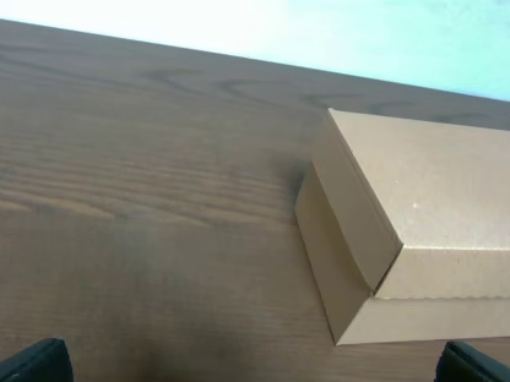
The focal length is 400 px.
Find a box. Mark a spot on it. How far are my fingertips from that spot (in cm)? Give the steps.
Where the fingertips would meet: pixel (246, 362), depth ≈ 9.5 cm
Box: pixel (472, 243), depth ≈ 20.4 cm
Forward = object depth - fingertip depth = 20.4 - 9.5 = 10.9 cm
Right of the fingertips ≈ 11.5 cm
Down from the fingertips ≈ -2.3 cm
Straight-line distance = √(forward² + right² + down²) = √(10.9² + 11.5² + (-2.3)²) = 16.0 cm
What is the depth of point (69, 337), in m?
0.23
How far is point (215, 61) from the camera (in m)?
0.55
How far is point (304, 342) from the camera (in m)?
0.26
